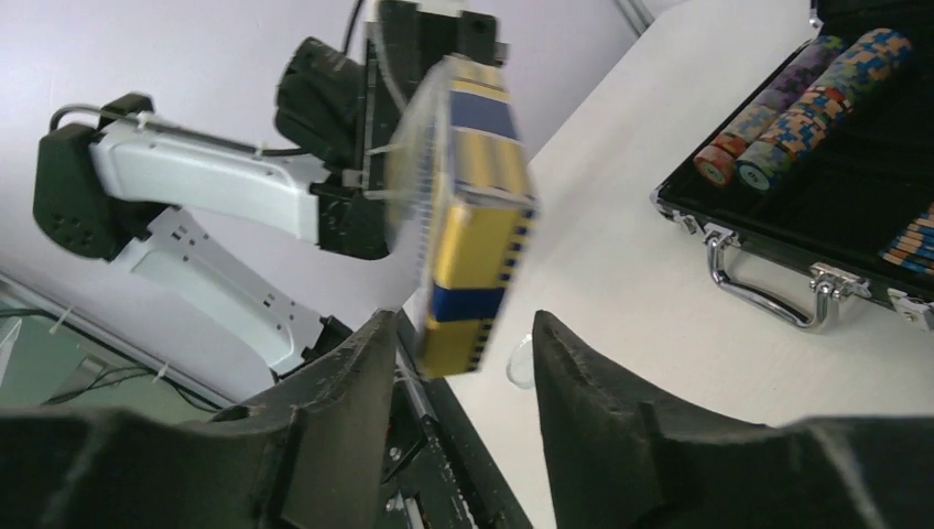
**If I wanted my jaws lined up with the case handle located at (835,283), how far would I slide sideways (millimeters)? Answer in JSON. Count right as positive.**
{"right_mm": 208}

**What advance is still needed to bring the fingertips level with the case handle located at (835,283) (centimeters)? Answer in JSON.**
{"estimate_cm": 7.7}

